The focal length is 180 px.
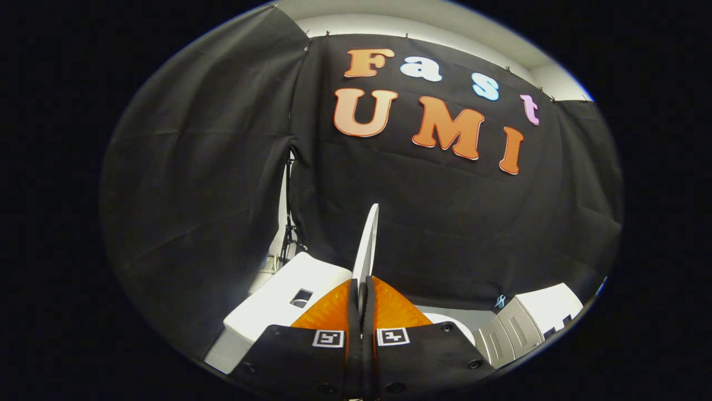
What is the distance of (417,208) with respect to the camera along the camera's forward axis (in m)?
1.067

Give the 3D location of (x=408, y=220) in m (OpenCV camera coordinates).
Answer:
(0.297, 0.127, 1.107)

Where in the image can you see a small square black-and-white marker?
(327, 338)

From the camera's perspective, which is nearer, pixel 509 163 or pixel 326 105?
pixel 509 163

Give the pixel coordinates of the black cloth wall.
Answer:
(445,223)

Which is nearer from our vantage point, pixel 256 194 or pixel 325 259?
pixel 256 194

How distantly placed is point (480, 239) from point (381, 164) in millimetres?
884

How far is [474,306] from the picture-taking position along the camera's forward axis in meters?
1.166

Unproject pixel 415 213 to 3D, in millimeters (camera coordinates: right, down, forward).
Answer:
(336, 69, 1079)

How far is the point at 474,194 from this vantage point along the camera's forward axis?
0.938 metres

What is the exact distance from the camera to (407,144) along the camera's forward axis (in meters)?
0.968

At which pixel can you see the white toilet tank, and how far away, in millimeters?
(278, 295), 370 millimeters

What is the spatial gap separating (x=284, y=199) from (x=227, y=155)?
0.741 meters

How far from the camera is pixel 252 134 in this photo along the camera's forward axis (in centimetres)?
83.0

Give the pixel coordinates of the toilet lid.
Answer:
(367,245)

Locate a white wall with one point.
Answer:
(389, 22)

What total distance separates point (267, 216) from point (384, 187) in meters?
0.926

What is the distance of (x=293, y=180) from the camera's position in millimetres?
1310

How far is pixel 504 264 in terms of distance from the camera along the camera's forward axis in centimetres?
98.4

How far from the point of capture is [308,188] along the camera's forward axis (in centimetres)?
133.1

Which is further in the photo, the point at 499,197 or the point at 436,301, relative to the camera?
the point at 436,301

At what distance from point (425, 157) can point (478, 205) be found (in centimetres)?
47.8
